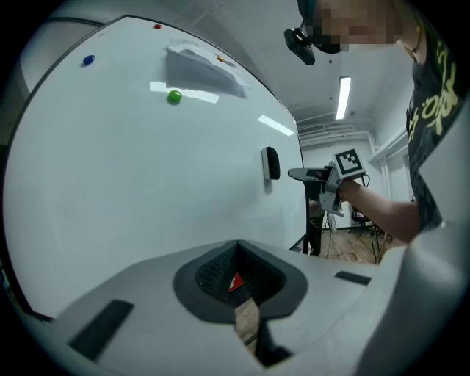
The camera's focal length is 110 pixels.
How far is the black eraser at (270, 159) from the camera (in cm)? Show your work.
True size: about 11.3 cm
Edge pixels: (269, 146), (272, 180)
Size in the image = sqrt((272 - 269)^2 + (180 - 146)^2) = 34 px
Depth = focal length * true size / size in the image = 110 * 11.3 / 34 = 36.6 cm
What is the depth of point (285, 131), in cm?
54.7
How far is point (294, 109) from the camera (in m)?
2.507
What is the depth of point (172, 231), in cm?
16.5
